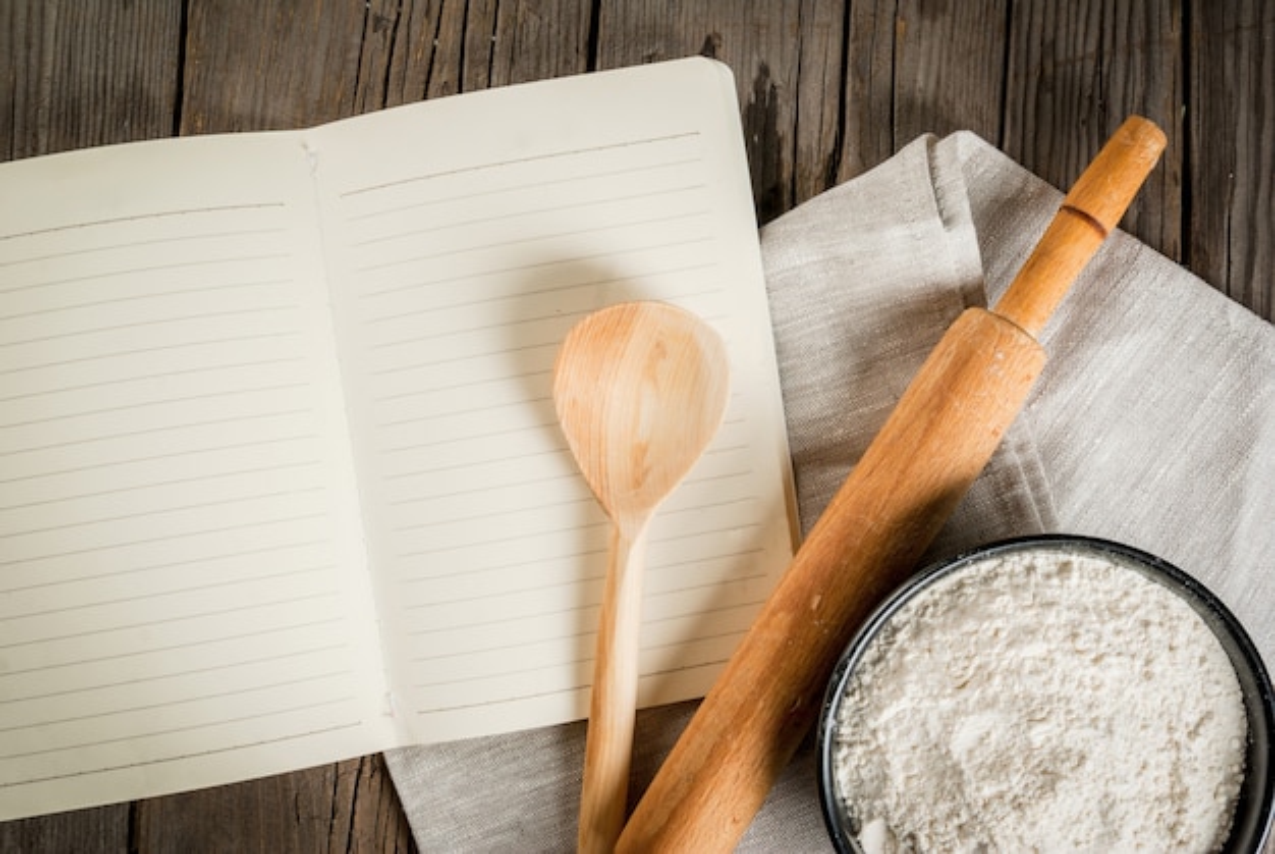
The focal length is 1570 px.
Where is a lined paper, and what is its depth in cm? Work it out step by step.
Pixel: (489, 408)
Edges: (532, 96), (550, 720)
Size in the image = √((550 - 532)² + (720 - 96)²) = 624 px
True size ≈ 20.5 cm
Depth = focal length · true size / size in the image = 1570 · 20.5 / 624 = 51.6 cm
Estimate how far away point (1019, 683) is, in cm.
43.0
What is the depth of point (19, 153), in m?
0.538
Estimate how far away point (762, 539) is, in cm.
50.9
